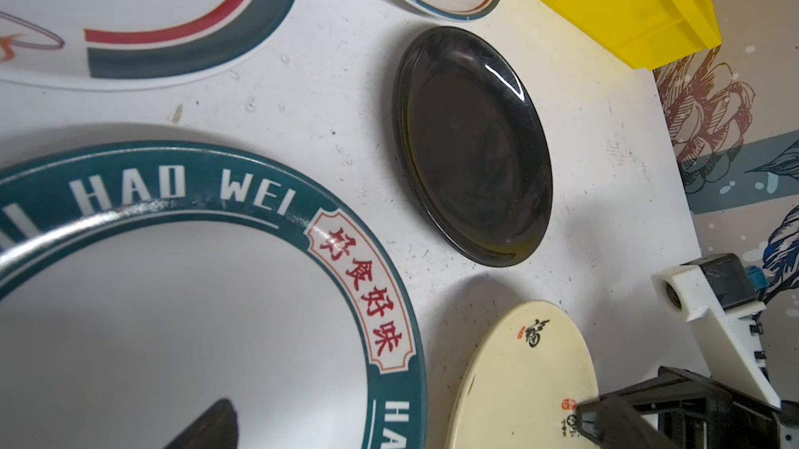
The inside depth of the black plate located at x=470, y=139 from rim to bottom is 15 millimetres.
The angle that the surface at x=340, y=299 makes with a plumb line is 76°.
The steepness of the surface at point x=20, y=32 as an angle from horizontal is 24°.
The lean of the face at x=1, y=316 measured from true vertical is 78°.
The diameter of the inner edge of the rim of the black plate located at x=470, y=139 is 132 millimetres.
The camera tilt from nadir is 39°.
